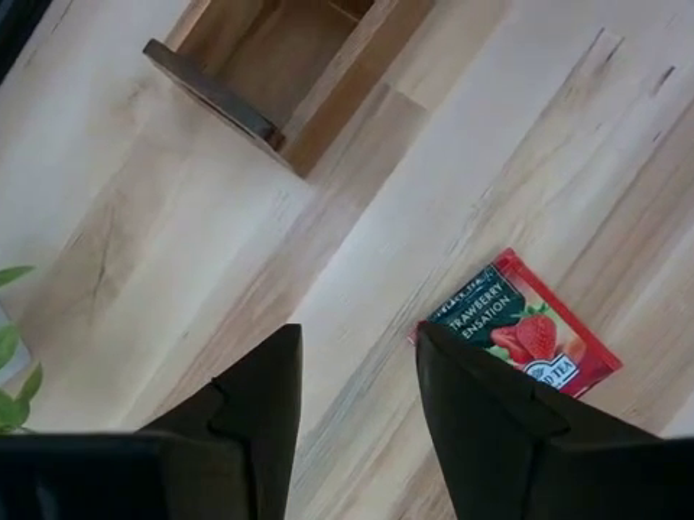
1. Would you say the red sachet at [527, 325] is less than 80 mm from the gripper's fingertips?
nope
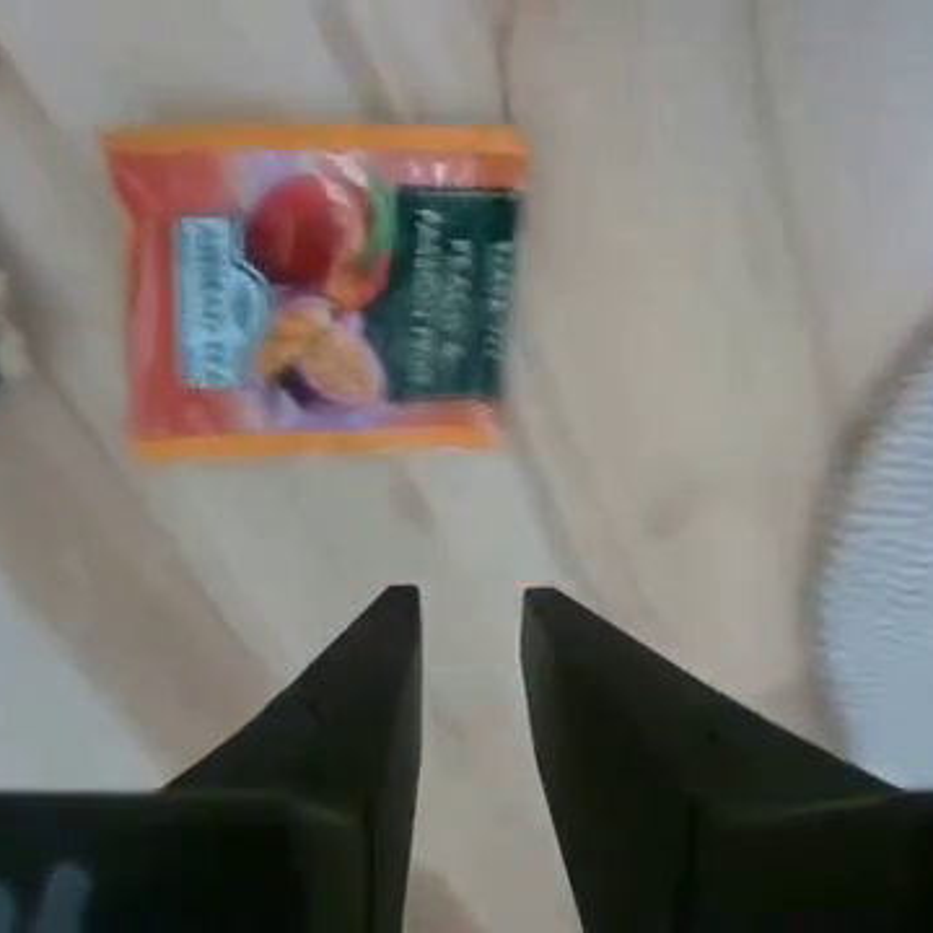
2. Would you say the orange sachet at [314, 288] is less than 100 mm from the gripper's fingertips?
yep
